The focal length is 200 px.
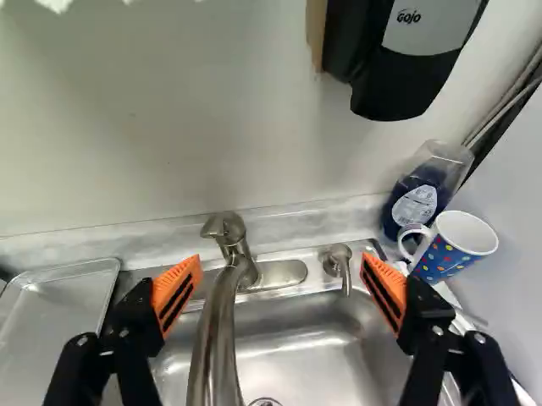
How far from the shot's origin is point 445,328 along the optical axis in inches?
4.21

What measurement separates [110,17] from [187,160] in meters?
0.173

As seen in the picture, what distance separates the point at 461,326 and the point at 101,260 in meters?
0.698

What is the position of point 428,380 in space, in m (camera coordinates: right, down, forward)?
(0.062, 0.070, 0.082)

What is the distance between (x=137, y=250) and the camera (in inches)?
16.70

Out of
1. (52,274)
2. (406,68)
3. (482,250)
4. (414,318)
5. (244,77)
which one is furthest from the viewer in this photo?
(52,274)

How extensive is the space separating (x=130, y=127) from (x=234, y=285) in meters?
0.253

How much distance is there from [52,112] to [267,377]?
0.623 m

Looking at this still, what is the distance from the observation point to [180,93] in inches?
9.92

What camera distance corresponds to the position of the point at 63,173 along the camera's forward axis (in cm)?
30.4

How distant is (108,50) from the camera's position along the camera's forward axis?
0.209 m

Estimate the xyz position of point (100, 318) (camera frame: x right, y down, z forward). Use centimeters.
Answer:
(-32.1, 19.3, 35.5)

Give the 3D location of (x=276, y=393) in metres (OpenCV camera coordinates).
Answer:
(-0.007, 0.419, 0.457)

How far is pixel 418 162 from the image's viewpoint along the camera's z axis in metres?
0.331

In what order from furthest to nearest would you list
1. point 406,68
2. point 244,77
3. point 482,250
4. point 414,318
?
point 482,250 → point 244,77 → point 406,68 → point 414,318

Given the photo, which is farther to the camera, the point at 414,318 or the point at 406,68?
the point at 406,68

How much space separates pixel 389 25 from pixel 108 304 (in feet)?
1.885

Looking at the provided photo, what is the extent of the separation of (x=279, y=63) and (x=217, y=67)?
0.075 m

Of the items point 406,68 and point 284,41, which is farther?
point 284,41

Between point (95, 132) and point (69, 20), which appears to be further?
point (95, 132)

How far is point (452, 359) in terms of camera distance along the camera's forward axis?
3.97 inches

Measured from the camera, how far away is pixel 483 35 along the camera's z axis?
0.771 ft

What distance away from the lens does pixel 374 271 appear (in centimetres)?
15.2
